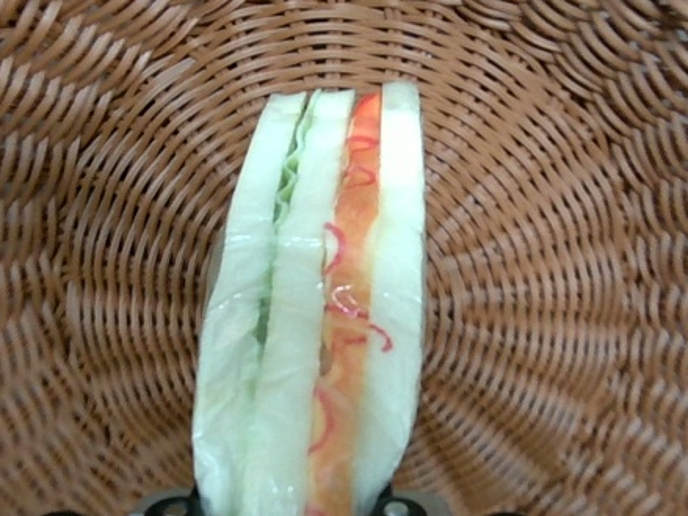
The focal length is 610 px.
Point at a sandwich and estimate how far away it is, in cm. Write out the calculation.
Location: (315, 356)
Opposite edges: (199, 349), (420, 368)
Size in pixels = √((420 − 199)² + (368 − 349)²) = 222 px
True size ≈ 5.1 cm
Distance = focal length × true size / size in pixels = 610 × 5.1 / 222 = 14.0 cm
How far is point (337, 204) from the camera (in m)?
0.155
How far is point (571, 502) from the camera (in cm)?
23.2
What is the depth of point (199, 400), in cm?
13.5
